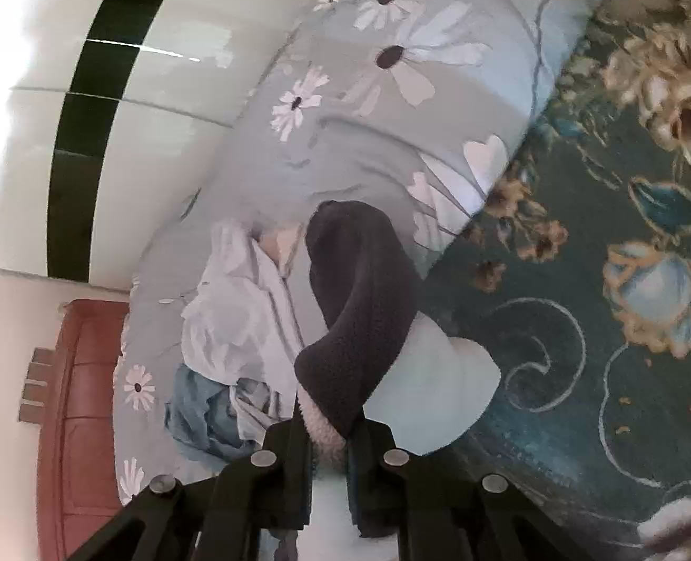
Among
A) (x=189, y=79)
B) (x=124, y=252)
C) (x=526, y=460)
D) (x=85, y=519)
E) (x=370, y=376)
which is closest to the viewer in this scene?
(x=370, y=376)

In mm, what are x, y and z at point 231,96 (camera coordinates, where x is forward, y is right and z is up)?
(1169, -465, 801)

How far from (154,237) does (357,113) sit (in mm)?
1435

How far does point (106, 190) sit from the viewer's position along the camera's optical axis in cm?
119.3

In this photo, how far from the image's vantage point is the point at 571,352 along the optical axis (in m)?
0.18

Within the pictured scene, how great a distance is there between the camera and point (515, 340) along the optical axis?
0.709 ft

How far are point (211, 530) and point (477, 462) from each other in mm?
231

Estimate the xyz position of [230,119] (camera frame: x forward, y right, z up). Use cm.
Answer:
(123.3, -48.4, 71.8)

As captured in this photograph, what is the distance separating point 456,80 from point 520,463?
310 mm

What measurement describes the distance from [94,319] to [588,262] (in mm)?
1752

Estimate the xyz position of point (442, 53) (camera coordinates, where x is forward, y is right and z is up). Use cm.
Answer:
(23.9, 9.4, 21.3)

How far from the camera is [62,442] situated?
73.7 centimetres

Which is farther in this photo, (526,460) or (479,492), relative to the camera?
(526,460)

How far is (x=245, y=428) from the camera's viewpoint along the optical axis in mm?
412

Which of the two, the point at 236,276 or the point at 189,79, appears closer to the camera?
the point at 236,276

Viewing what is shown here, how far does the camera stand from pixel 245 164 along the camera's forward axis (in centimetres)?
79.7

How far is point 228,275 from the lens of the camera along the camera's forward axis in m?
0.50

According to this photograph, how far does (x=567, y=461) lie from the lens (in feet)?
0.51

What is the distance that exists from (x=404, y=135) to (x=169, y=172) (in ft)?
4.47

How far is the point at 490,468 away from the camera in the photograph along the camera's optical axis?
0.20 m

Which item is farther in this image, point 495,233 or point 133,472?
point 133,472

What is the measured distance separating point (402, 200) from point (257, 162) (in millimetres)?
533

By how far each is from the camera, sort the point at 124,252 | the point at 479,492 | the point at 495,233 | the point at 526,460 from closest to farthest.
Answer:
the point at 479,492, the point at 526,460, the point at 495,233, the point at 124,252
